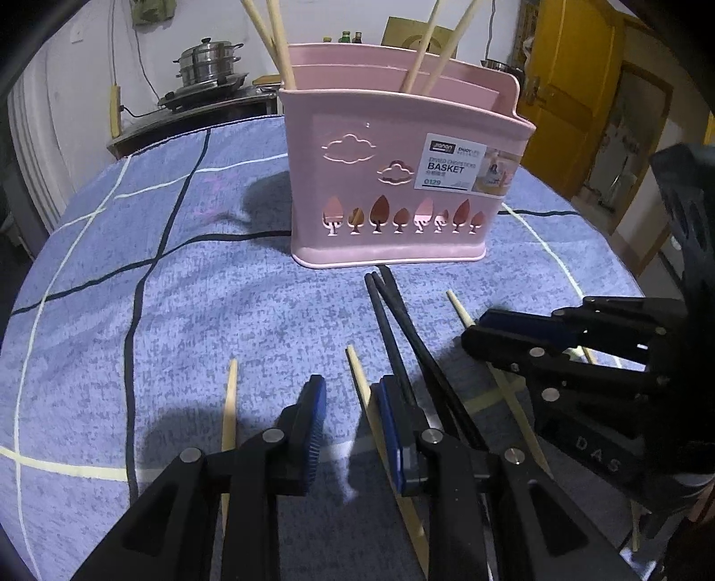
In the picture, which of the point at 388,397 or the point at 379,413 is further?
the point at 379,413

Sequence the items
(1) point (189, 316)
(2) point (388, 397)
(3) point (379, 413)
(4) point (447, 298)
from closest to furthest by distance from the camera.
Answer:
(2) point (388, 397) < (3) point (379, 413) < (1) point (189, 316) < (4) point (447, 298)

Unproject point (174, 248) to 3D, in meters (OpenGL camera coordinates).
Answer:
(-0.138, 0.049, -0.174)

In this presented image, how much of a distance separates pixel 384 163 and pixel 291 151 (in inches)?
1.90

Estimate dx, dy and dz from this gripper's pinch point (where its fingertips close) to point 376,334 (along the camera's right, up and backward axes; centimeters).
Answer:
(1.2, 2.3, -1.5)

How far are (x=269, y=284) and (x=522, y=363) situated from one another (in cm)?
14.3

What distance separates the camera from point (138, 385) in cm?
11.3

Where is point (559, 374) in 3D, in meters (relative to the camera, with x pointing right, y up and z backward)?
(0.079, -0.023, -0.082)

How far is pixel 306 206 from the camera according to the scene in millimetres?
145

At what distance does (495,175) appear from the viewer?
0.136 meters

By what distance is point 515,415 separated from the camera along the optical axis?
0.121m

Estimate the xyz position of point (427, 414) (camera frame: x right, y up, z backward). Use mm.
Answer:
(35, -48, -122)

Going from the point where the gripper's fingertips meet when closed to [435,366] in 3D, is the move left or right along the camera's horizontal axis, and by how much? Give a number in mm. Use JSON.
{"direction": "right", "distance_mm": 42}

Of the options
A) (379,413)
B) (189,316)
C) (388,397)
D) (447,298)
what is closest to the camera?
(388,397)

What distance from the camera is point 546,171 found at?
3.951 ft

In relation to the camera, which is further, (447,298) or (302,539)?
(447,298)

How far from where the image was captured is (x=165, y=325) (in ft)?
0.444

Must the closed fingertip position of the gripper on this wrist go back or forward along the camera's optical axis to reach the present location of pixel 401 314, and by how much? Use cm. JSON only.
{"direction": "forward", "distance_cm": 2.3}

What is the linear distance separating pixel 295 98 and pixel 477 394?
16.8cm

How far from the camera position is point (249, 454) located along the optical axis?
0.067 m

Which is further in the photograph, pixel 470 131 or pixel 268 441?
pixel 470 131

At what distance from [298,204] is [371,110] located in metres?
0.068

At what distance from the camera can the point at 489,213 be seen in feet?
0.534

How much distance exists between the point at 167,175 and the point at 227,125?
0.513ft

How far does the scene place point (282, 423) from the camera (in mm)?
86

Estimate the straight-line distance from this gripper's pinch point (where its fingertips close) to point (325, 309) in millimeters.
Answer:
46

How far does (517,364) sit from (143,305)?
0.708 feet
